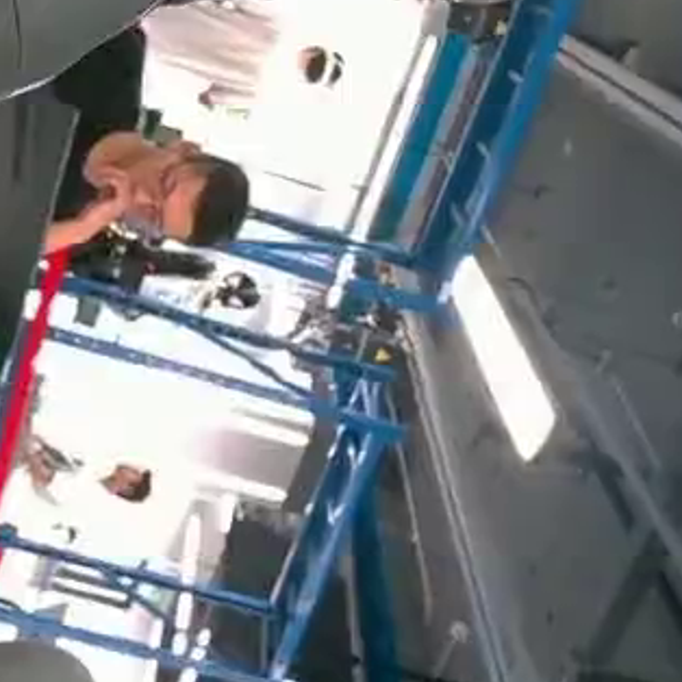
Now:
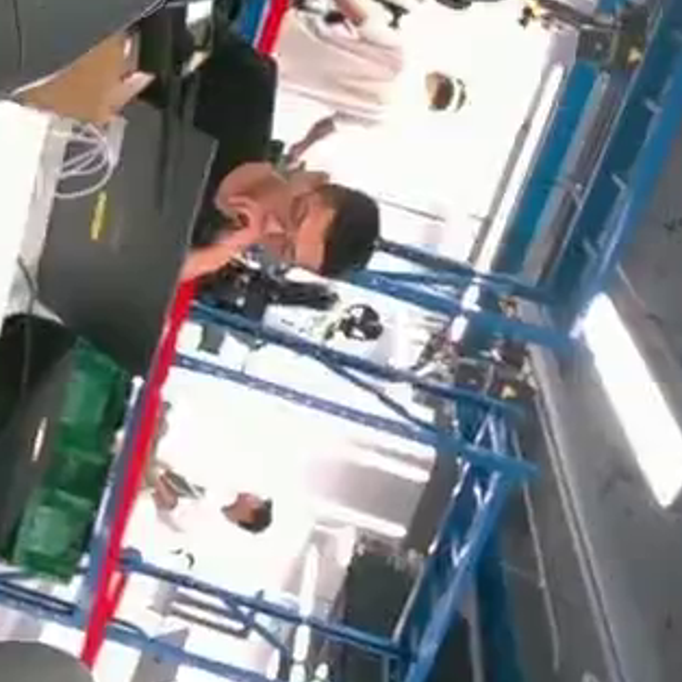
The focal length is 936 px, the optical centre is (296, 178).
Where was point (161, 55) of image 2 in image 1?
hidden
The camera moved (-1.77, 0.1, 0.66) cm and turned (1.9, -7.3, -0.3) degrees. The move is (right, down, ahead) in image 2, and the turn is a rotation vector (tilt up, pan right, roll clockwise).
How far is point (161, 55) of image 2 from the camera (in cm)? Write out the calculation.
Same point in image 1: hidden, so can't triangulate
Depth by eye ≈ 85.7 cm
